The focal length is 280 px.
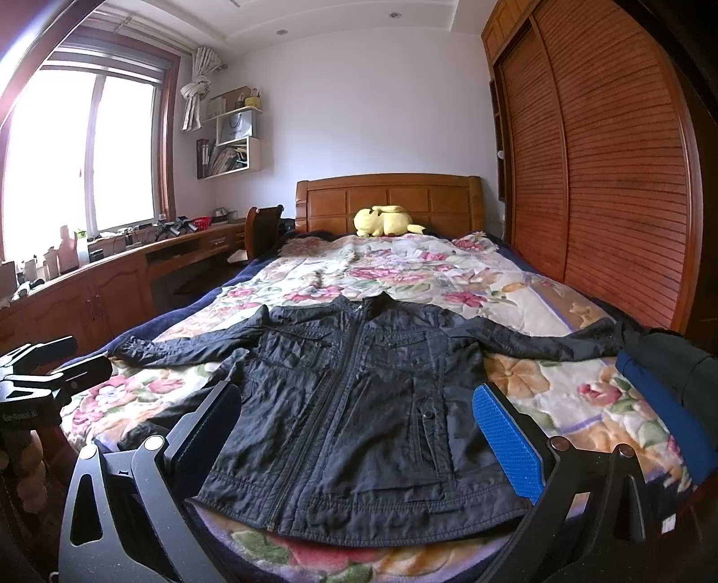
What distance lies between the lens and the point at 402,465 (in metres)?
0.271

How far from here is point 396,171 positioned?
1.901 m

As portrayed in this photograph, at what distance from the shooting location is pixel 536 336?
0.517 meters

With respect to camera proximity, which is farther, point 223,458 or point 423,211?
point 423,211

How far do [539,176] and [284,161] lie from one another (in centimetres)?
184.0

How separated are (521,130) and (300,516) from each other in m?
1.819

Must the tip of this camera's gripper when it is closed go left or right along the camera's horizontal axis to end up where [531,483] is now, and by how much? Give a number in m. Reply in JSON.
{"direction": "right", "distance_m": 0.049}

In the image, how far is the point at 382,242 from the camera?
5.446 feet

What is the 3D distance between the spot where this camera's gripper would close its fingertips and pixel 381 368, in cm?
38.1

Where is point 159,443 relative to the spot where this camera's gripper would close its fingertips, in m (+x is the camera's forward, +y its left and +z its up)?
(-0.069, 0.062, -0.006)

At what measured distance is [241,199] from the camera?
2120 mm

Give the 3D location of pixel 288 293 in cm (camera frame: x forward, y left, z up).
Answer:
(97.6, 25.4, 4.4)

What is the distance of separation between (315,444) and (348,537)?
0.140 meters

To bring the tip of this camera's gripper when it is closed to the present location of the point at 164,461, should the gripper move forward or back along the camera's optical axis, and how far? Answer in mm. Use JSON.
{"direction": "back", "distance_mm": 73}

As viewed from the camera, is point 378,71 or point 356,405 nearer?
point 356,405

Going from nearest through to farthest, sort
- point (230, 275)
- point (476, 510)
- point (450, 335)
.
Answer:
point (476, 510) < point (450, 335) < point (230, 275)

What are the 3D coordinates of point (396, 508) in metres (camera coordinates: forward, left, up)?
(0.214, -0.037, -0.197)

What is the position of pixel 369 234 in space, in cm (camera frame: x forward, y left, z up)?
(175.7, -6.8, 46.1)

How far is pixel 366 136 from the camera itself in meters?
1.825

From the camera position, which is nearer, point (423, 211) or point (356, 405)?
point (356, 405)

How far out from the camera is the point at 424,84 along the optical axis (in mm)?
1587

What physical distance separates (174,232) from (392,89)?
6.218 ft

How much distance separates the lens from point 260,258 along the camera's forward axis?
1.480m

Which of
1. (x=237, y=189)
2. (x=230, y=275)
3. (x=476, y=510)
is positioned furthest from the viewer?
(x=237, y=189)

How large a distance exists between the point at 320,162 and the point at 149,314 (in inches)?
64.03

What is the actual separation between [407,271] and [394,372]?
778mm

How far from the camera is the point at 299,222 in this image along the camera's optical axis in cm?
202.3
